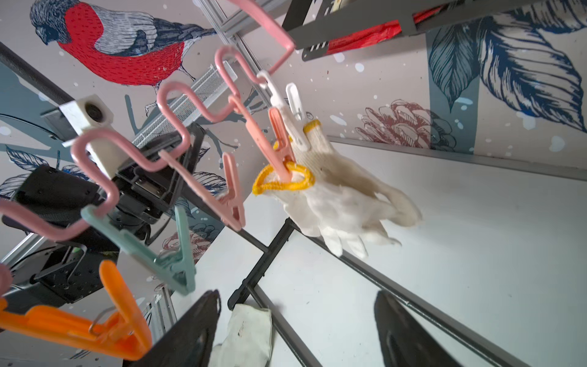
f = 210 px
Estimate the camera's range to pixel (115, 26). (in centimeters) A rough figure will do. 52 cm
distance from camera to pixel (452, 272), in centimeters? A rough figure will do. 35 cm
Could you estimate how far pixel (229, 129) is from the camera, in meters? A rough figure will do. 0.76 m
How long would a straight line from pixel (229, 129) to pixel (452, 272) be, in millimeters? 731 mm
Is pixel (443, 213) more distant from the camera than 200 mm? yes
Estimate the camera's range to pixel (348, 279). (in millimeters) 430 mm
